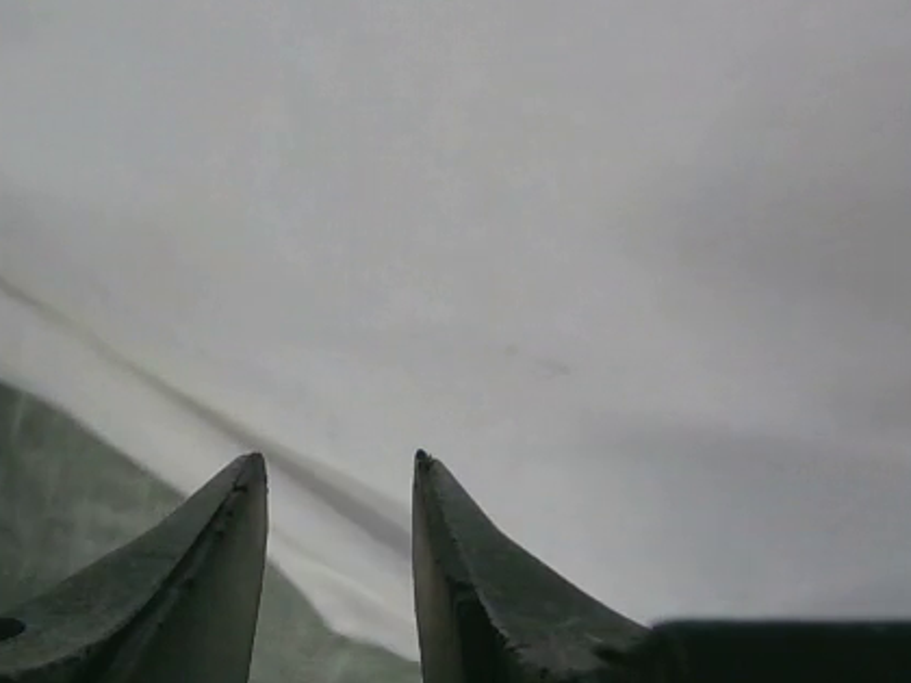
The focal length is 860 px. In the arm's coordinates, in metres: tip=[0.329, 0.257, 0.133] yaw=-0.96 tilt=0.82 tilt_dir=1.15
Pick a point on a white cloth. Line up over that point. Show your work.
White cloth: pixel (601, 181)
Going straight down, the gripper lands at: (547, 364)
Error right in the image ≈ 0.014 m
Error up in the image ≈ 0.053 m
Image right, in the arm's axes = (cos(yaw), sin(yaw)) = (cos(-0.96), sin(-0.96)) = (0.574, -0.819)
Image up, in the arm's axes = (-sin(yaw), cos(yaw)) = (0.819, 0.574)
Move = error right × image right + error up × image up = 0.014 × (0.574, -0.819) + 0.053 × (0.819, 0.574) = (0.051, 0.019) m
New position = tip + move = (0.329, 0.257) + (0.051, 0.019) = (0.380, 0.276) m
Distance to move = √(0.051² + 0.019²) = 0.054 m
Lined up before moving (within 0.02 m)? 0.054 ≥ 0.02, so no
